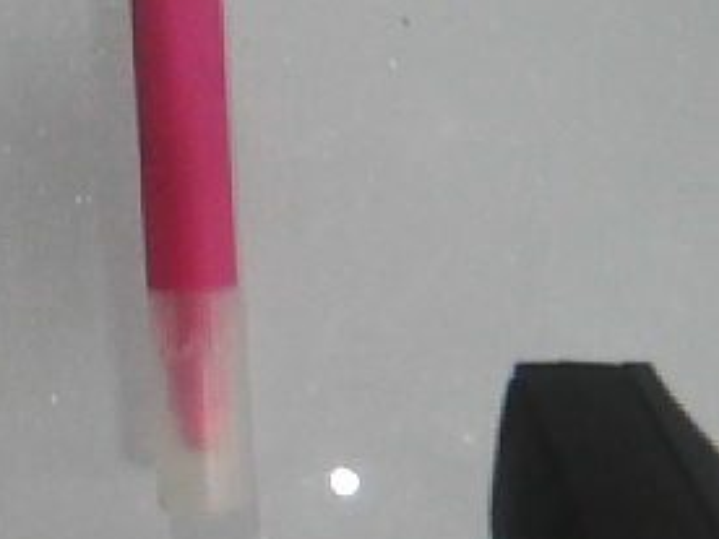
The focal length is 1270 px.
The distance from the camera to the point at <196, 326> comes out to 22.5 cm.
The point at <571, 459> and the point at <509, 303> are 13.3 cm apart.
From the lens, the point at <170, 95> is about 21.1 cm away.
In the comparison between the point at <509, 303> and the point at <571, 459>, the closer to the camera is the point at <571, 459>.
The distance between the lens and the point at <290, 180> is 22.7 cm.
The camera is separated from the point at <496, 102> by 23.1 cm.
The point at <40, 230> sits 22.2 cm from the camera.
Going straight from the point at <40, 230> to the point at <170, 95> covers 3.5 cm.
